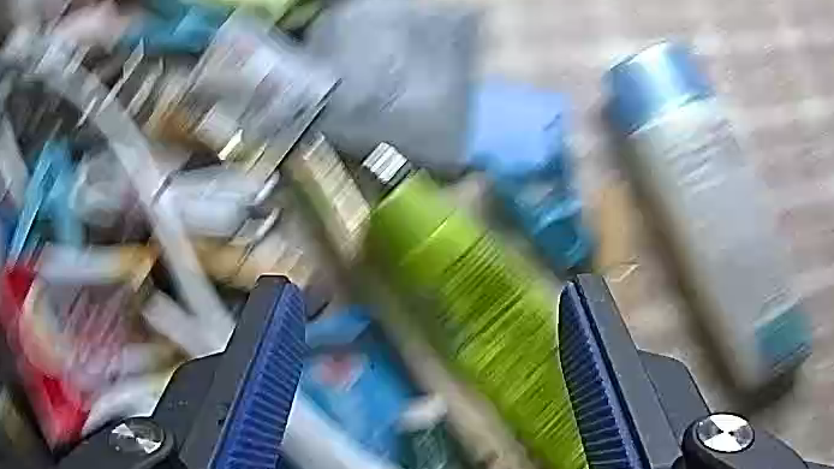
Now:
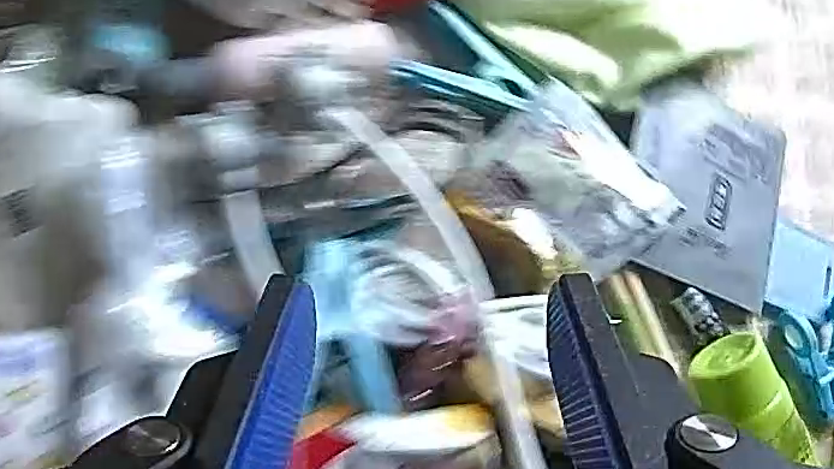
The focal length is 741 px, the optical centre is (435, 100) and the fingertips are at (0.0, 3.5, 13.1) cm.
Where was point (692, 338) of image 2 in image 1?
[381, 189]
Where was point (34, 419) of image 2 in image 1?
out of view
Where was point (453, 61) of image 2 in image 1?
[173, 16]
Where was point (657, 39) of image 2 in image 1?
out of view
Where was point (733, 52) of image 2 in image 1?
out of view
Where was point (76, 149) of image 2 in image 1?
out of view
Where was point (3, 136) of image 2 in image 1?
out of view
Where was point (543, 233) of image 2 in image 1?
[227, 127]
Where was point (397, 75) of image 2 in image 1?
[124, 37]
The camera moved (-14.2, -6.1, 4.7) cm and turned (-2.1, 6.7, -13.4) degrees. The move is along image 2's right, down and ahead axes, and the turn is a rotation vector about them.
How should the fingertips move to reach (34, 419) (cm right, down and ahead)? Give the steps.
Same point in image 1: out of view, so can't triangulate
Depth by eye ~ 13.8 cm
Right of the camera ~ -9.1 cm
Down from the camera ~ 7.2 cm
From the fingertips = (right, down, depth) - fingertips = (-9.1, 7.2, 13.8) - (0.0, 3.5, 13.1) = (-9.1, 3.7, 0.7) cm
Between the fingers? no
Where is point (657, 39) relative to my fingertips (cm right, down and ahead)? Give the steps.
Same point in image 1: out of view, so can't triangulate
Depth by eye ~ 23.7 cm
Right of the camera ~ 7.4 cm
Down from the camera ~ -2.0 cm
From the fingertips = (right, down, depth) - fingertips = (7.4, -2.0, 23.7) - (0.0, 3.5, 13.1) = (7.4, -5.5, 10.6) cm
Between the fingers? no
